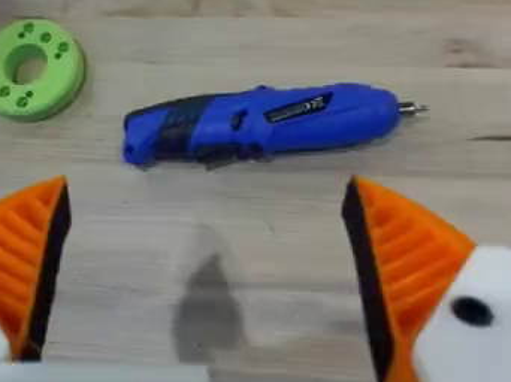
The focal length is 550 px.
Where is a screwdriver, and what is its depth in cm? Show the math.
Position in the image: (259, 124)
Opposite edges: (122, 142), (412, 103)
Apparent span = √((412 − 122)² + (142 − 103)²) = 293 px
Physical span ≈ 22.5 cm
Depth = focal length × physical span ÷ apparent span = 550 × 22.5 ÷ 293 = 42.2 cm
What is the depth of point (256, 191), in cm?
42.0
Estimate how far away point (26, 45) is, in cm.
46.2
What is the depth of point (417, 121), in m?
0.42
